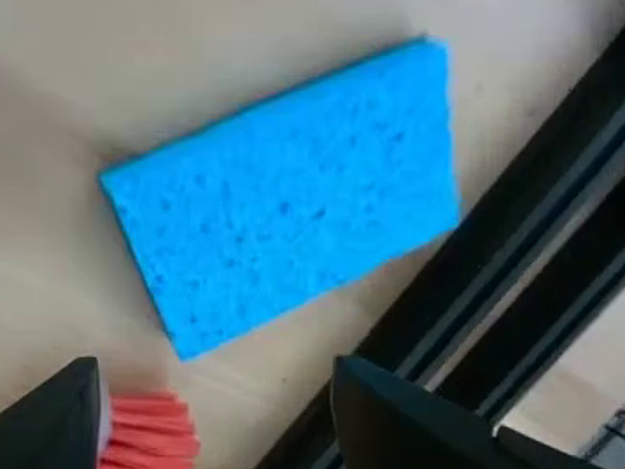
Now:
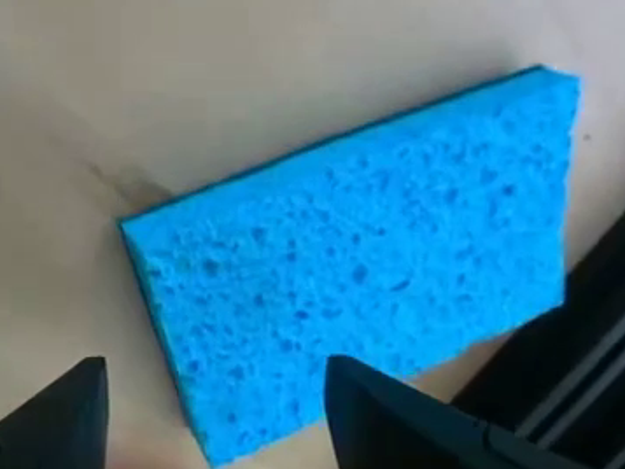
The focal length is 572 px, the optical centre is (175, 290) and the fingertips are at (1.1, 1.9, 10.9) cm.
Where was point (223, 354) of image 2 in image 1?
[181, 270]
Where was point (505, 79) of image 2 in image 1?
[390, 51]
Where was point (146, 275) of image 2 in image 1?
[118, 213]
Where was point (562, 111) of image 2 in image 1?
[436, 74]
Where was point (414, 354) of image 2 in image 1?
[336, 269]
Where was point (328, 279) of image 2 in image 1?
[258, 211]
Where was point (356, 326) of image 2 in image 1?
[285, 247]
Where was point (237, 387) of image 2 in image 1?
[194, 295]
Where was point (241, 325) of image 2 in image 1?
[193, 248]
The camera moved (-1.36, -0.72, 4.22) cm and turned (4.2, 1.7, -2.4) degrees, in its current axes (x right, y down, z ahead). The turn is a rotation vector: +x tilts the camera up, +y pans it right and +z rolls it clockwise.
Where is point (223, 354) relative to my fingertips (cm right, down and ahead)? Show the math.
Same point in image 1: (181, 270)
Lens distortion: small
With the camera's turn undone = (181, 270) rotated by (-4.2, -1.7, 2.4) degrees = (164, 312)
Parallax in x = 164 - 223 = -59 px
Pixels from centre = 164 - 175 = -11 px
Depth = (focal length * move right - pixels from centre * move ahead) / parallax = (572 * (-1.36) - (-11) * 4.22) / (-59) = (-777.92 - (-46.42)) / (-59) = -731.5 / (-59) = 12.4 cm
Right of the camera = (x - centre x) * depth / focal length = (223 - 175) * 12.4 / 572 = 1.0 cm
Down from the camera = (y - centre y) * depth / focal length = (354 - 290) * 12.4 / 572 = 1.4 cm
From the fingertips = (right, down, depth) - fingertips = (1.0, 1.4, 12.4) - (1.1, 1.9, 10.9) = (-0.1, -0.5, 1.5) cm
If I closed now, would that point be between the fingertips? no
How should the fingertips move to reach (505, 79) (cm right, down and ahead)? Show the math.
Same point in image 1: (390, 51)
Lens distortion: small
With the camera's turn undone = (390, 51) rotated by (-4.2, -1.7, 2.4) degrees = (374, 110)
Parallax in x = 374 - 505 = -131 px
Pixels from centre = 374 - 175 = 199 px
Depth = (focal length * move right - pixels from centre * move ahead) / parallax = (572 * (-1.36) - 199 * 4.22) / (-131) = (-777.92 - 839.78) / (-131) = -1617.7 / (-131) = 12.3 cm
Right of the camera = (x - centre x) * depth / focal length = (505 - 175) * 12.3 / 572 = 7.1 cm
Down from the camera = (y - centre y) * depth / focal length = (79 - 290) * 12.3 / 572 = -4.5 cm
From the fingertips = (right, down, depth) - fingertips = (7.1, -4.5, 12.3) - (1.1, 1.9, 10.9) = (6.0, -6.4, 1.4) cm
If I closed now, would that point be between the fingertips? no
